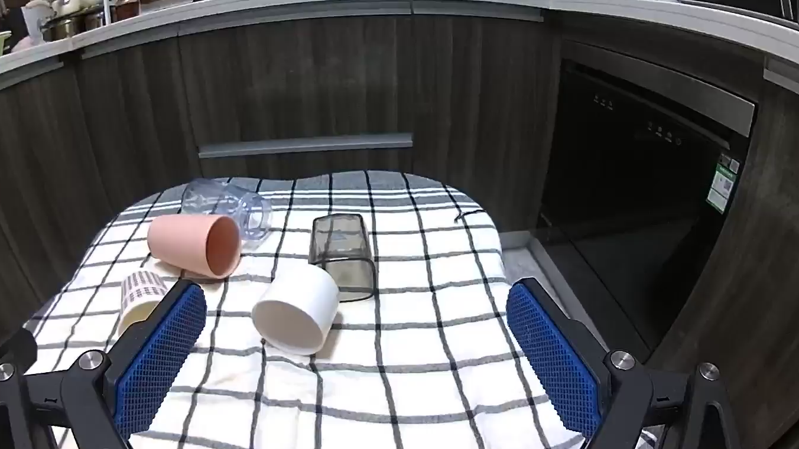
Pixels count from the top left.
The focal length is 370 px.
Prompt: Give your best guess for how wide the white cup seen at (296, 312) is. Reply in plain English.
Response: Looks like 6.1 cm.

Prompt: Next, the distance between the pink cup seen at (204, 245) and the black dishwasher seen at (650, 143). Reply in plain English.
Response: About 74.0 cm.

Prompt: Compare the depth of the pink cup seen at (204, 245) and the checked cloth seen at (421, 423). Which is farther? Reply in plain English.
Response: The pink cup sits farther back.

